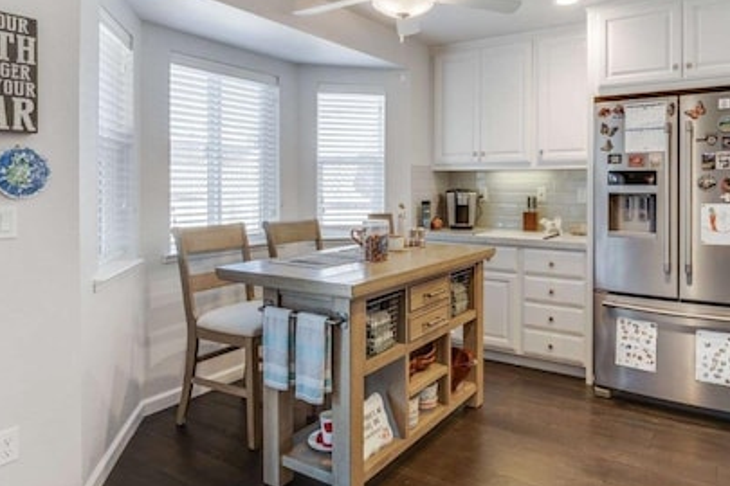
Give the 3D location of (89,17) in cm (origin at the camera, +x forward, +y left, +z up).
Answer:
(216, 114, 95)

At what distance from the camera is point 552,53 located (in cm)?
371

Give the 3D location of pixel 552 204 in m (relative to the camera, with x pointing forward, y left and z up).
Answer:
(4.09, -1.51, 0.32)

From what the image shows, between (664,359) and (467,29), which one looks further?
(467,29)

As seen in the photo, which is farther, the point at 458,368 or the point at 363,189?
the point at 363,189

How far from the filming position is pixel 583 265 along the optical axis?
3.43m

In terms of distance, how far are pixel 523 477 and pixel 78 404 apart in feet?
6.28

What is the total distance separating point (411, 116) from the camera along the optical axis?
4.12 m

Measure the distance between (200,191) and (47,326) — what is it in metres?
1.48

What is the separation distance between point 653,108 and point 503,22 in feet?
4.04

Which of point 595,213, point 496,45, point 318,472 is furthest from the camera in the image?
point 496,45

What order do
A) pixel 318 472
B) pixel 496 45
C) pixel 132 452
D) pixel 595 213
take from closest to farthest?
pixel 318 472 < pixel 132 452 < pixel 595 213 < pixel 496 45

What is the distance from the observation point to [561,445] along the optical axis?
2.71m

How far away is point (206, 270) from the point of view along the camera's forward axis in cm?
337

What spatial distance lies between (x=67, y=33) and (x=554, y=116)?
3087mm

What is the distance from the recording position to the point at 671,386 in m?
3.05

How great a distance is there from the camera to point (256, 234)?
3803mm

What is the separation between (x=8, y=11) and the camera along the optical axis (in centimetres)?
188

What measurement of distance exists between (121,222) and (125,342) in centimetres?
64

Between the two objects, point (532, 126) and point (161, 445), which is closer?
point (161, 445)

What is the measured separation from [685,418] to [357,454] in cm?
203

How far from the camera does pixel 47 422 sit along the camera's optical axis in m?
2.18

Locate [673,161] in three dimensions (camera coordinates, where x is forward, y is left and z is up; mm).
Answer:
(2910, -1800, 482)
